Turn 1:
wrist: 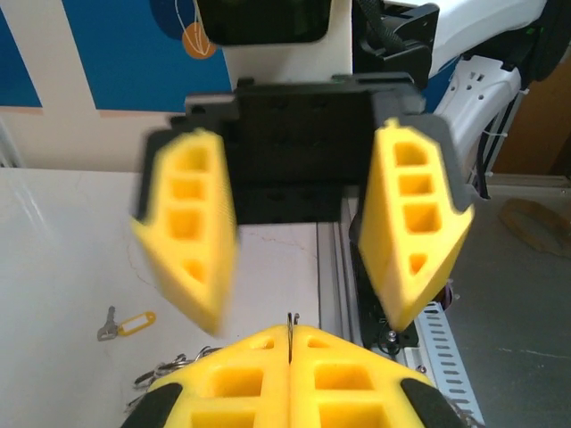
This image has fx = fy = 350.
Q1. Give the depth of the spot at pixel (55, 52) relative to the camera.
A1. 25.3 in

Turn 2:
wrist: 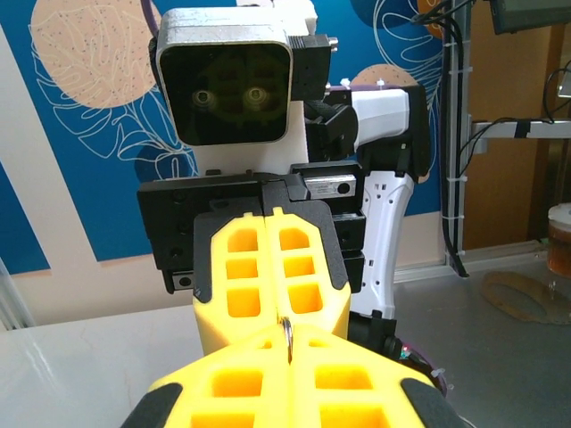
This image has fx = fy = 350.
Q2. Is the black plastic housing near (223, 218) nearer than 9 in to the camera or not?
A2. yes

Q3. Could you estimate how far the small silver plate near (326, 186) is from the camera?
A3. 6.4 in

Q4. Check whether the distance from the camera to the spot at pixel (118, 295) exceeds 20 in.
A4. yes

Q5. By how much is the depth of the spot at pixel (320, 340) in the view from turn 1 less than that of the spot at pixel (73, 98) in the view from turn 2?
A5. 22.8 in

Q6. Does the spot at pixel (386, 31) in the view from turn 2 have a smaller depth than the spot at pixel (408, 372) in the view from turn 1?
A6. no

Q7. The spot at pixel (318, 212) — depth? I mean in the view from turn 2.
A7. 5.3 in

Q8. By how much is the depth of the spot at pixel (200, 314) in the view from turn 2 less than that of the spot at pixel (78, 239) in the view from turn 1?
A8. 18.9 in

